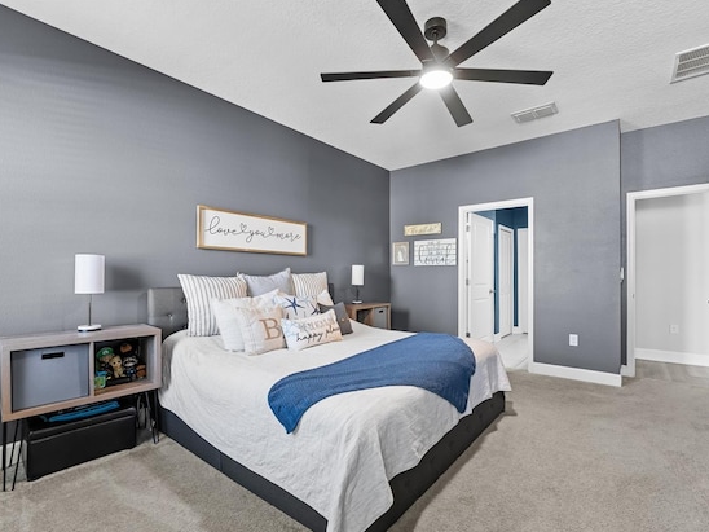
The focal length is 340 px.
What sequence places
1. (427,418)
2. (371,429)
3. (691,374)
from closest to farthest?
(371,429)
(427,418)
(691,374)

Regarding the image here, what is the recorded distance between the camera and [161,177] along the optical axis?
9.66 ft

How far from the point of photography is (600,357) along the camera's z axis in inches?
140

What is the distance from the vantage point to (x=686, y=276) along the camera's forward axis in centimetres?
429

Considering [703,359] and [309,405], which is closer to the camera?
[309,405]

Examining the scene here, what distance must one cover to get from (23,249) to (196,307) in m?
1.07

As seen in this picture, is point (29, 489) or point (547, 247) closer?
point (29, 489)

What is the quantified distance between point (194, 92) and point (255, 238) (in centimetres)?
140

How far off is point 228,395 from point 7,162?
6.75 feet

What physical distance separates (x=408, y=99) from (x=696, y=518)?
9.45 ft

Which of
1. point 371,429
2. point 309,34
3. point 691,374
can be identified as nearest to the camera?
point 371,429

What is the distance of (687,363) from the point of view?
13.9ft

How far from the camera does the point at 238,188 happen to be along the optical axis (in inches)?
136

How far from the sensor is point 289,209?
393 cm

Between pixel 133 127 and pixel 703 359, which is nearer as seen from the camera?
pixel 133 127

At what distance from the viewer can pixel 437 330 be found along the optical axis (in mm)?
4945

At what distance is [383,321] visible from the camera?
4.64 m

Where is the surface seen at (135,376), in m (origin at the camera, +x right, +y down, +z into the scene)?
(-1.56, 0.79, 2.55)

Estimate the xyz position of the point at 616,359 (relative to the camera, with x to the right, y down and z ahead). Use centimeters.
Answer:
(279, 99, 344)

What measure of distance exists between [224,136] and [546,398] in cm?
397

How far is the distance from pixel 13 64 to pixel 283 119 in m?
2.01

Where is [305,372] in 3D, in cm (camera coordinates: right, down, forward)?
(-26, 58, 188)

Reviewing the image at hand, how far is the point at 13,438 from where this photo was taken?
2260mm
